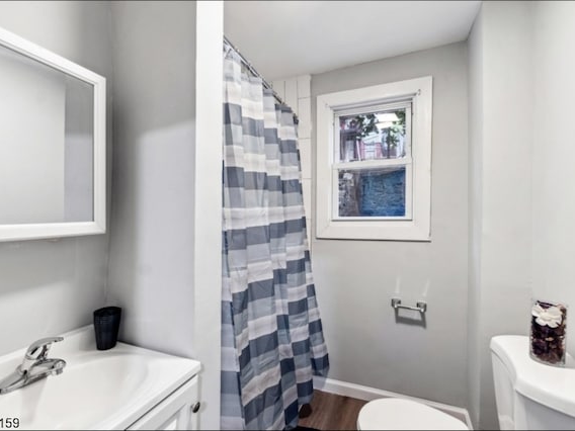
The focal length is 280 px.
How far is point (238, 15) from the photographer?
1.38 metres

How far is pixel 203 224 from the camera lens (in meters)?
0.89

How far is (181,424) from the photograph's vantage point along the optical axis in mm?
791

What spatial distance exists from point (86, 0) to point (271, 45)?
94cm

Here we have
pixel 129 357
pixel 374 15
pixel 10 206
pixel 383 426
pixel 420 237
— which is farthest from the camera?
pixel 420 237

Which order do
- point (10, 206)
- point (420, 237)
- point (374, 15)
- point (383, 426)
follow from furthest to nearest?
point (420, 237) > point (374, 15) > point (383, 426) > point (10, 206)

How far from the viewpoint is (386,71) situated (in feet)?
5.79

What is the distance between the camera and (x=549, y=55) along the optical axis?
3.05 feet

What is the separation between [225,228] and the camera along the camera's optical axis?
112cm

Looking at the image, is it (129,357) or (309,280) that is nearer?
(129,357)

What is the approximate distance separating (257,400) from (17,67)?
142 centimetres

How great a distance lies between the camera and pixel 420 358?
5.50 feet

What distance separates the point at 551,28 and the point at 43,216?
1705mm

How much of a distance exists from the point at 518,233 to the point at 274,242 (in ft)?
3.51

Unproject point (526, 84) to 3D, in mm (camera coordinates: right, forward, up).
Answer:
(948, 1100, 519)

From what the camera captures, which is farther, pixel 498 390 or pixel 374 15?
pixel 374 15

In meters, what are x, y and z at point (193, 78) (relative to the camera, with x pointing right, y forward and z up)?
(-0.29, 0.86, 0.42)

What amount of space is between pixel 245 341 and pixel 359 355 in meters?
0.98

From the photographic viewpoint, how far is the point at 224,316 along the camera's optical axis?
3.57 feet

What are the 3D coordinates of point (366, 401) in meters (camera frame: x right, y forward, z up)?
(0.51, 1.79, -1.19)

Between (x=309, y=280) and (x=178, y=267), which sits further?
(x=309, y=280)

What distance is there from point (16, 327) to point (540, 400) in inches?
52.4

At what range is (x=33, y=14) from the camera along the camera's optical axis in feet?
2.62
